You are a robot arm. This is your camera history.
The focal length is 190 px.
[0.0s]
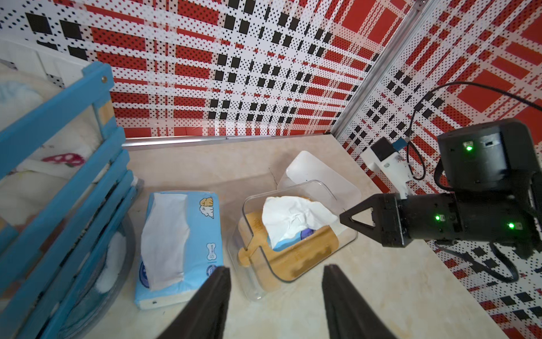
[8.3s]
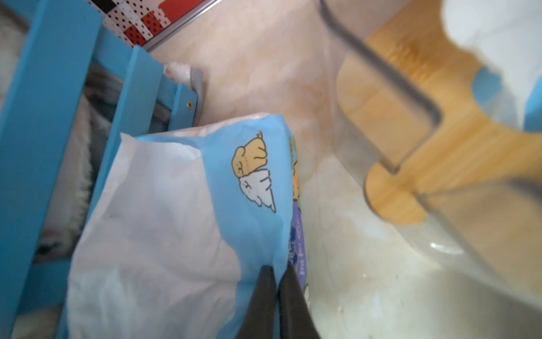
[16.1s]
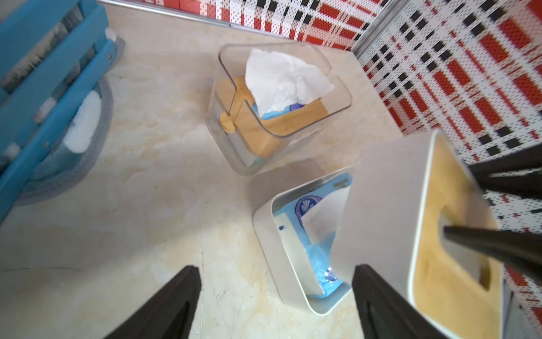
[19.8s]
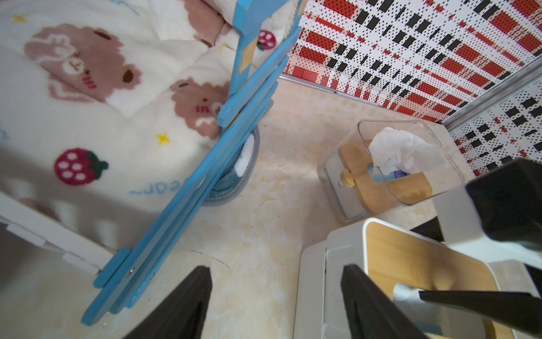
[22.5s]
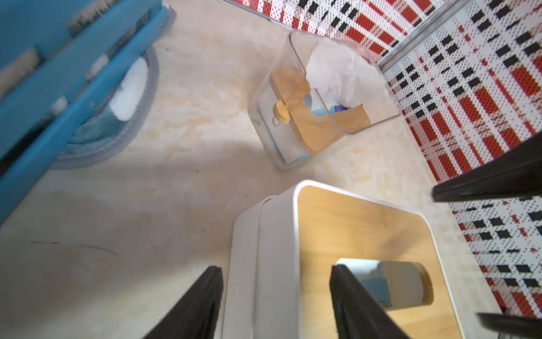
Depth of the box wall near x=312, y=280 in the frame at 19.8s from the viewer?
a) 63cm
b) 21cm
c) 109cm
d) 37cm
b
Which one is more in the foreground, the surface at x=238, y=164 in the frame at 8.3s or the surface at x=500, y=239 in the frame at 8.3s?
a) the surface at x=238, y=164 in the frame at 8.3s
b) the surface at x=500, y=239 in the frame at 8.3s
b
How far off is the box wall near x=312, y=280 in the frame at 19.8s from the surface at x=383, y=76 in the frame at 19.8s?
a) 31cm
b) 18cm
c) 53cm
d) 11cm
c
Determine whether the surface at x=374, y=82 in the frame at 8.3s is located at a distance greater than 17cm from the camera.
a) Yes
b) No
b
